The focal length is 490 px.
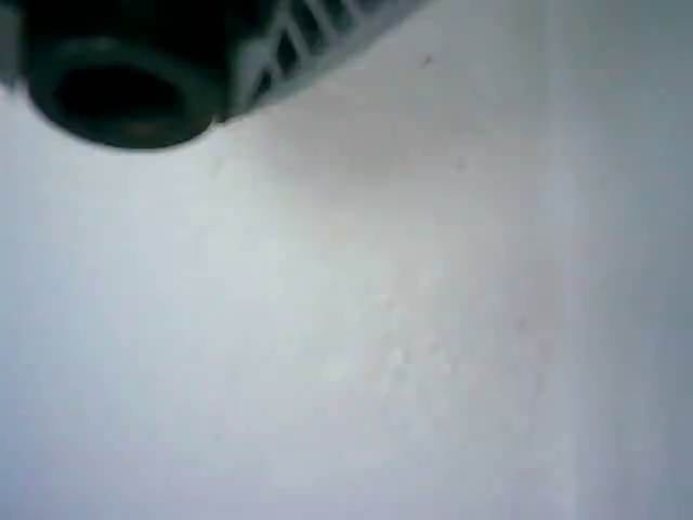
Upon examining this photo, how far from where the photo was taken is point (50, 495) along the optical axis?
16.2 cm

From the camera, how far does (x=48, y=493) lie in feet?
0.533

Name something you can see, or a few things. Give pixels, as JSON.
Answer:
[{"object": "dark hollow cylinder", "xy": [120, 91]}]
